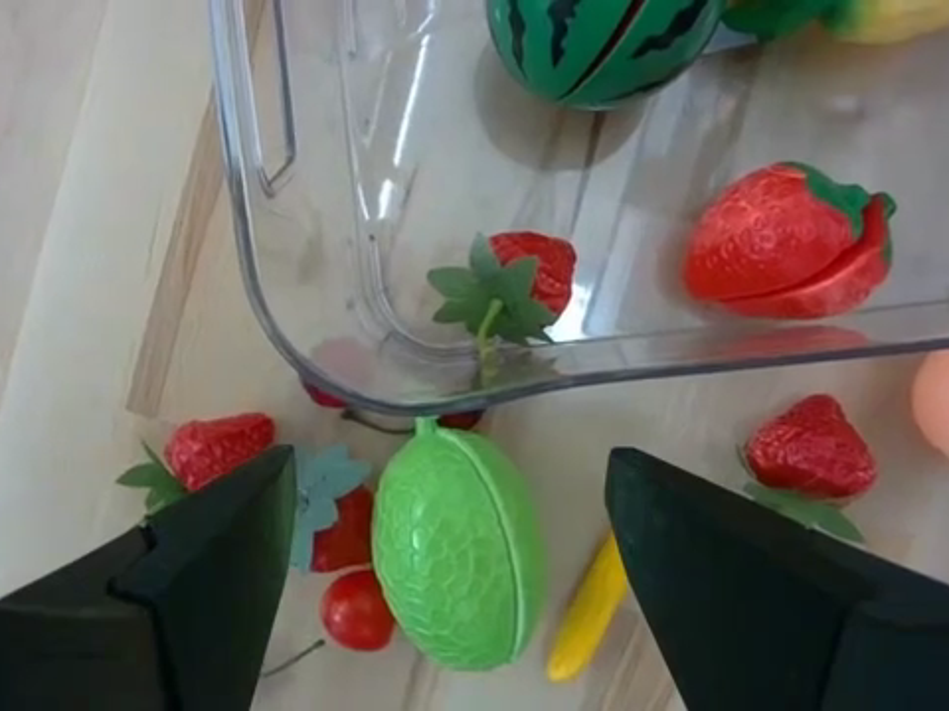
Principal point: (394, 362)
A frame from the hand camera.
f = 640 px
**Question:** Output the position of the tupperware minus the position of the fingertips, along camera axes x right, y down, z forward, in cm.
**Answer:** (-0.8, -8.9, 10.7)

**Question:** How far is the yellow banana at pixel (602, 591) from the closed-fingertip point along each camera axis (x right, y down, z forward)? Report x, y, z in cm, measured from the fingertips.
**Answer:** (5.6, 5.4, 9.4)

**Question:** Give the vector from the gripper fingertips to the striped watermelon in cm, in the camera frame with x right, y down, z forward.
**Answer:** (4.1, -9.9, 5.4)

